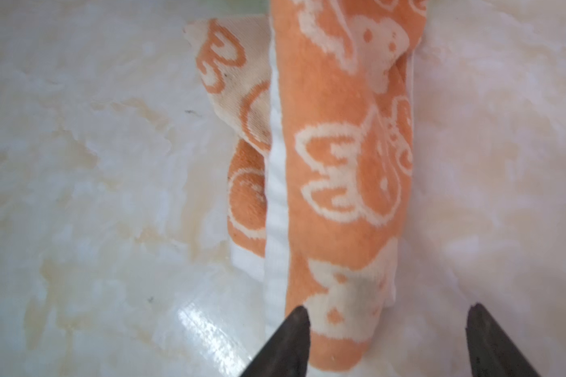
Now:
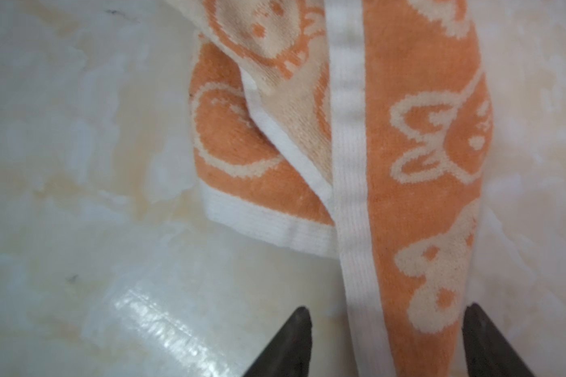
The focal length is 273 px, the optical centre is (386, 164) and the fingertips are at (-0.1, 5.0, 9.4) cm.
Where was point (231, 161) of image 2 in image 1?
[247, 226]
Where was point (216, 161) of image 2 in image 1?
[239, 225]
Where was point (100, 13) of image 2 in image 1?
[181, 112]
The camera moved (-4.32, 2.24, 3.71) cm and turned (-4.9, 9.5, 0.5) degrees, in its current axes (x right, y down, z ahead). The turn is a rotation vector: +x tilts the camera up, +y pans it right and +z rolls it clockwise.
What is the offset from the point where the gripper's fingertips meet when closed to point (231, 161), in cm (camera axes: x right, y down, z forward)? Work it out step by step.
In image 1: (247, 226)
Lens distortion: small, but non-square pixels can throw off triangulation
Estimated depth ≈ 10.6 cm
Right of the camera = (x - centre x) × depth / focal length = (231 - 386) × 10.6 / 273 = -6.0 cm
Down from the camera = (y - centre y) × depth / focal length = (161 - 164) × 10.6 / 273 = -0.1 cm
Offset = (right, down, depth) - fingertips = (-6.0, -0.1, 10.6) - (-0.1, 5.0, 9.4) = (-5.9, -5.1, 1.2) cm
Would the fingertips close on that exact spot? no
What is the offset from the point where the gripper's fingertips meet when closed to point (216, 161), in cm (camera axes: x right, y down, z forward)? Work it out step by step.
In image 1: (239, 225)
Lens distortion: small, but non-square pixels can throw off triangulation
Estimated depth ≈ 10.7 cm
Right of the camera = (x - centre x) × depth / focal length = (216 - 386) × 10.7 / 273 = -6.7 cm
Down from the camera = (y - centre y) × depth / focal length = (161 - 164) × 10.7 / 273 = -0.1 cm
Offset = (right, down, depth) - fingertips = (-6.7, -0.1, 10.7) - (-0.1, 5.0, 9.4) = (-6.6, -5.1, 1.3) cm
Would the fingertips close on that exact spot? no
